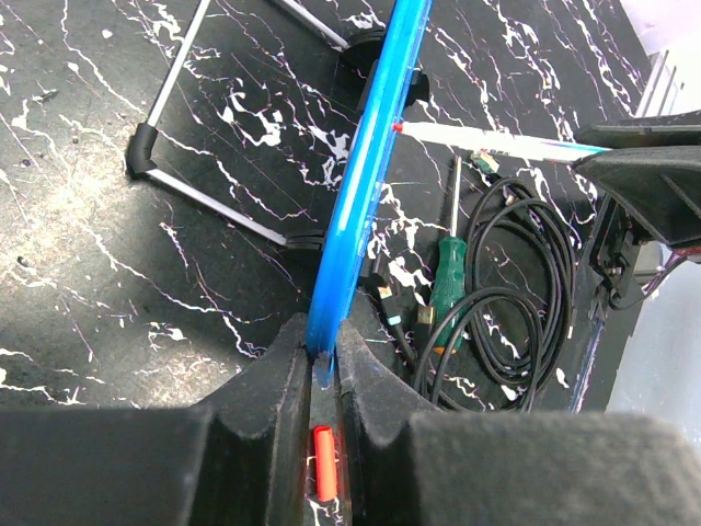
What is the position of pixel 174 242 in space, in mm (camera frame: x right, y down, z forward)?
(-95, -11, 252)

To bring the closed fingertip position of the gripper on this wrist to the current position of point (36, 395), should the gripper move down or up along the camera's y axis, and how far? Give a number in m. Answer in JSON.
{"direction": "down", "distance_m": 0.041}

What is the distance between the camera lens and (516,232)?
17.18 inches

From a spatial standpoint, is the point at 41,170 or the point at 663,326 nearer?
the point at 41,170

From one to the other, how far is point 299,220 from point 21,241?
0.151 m

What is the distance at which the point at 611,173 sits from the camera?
0.748 feet

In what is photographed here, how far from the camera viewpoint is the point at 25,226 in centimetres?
21.1

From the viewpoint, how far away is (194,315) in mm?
255

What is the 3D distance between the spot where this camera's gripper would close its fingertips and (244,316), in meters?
0.135

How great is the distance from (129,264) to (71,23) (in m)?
0.125

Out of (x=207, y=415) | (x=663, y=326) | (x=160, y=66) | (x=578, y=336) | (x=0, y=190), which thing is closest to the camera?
(x=207, y=415)

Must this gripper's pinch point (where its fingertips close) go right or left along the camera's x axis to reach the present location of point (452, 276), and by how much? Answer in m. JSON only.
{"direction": "right", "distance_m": 0.085}

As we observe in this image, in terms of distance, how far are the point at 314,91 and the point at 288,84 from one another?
0.066 feet

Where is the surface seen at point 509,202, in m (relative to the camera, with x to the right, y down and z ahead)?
(0.142, -0.054, 0.429)

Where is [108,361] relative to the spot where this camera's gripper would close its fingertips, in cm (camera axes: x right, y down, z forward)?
(-11.0, 2.9, 7.8)

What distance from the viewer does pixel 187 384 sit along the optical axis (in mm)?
250

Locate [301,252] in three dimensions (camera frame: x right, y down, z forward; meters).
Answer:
(-0.030, -0.006, 0.292)

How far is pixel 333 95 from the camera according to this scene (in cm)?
32.7

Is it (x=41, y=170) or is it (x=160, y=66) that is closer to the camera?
(x=41, y=170)

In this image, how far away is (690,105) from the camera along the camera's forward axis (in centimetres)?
71.4

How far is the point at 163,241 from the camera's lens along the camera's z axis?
0.249 metres

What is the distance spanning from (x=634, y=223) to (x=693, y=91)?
12.53 inches

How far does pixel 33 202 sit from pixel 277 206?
130mm

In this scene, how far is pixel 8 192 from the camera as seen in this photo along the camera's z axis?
0.684 feet

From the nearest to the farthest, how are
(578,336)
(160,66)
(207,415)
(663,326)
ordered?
(207,415)
(160,66)
(578,336)
(663,326)

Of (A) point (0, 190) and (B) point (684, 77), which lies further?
(B) point (684, 77)

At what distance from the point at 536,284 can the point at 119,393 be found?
365 millimetres
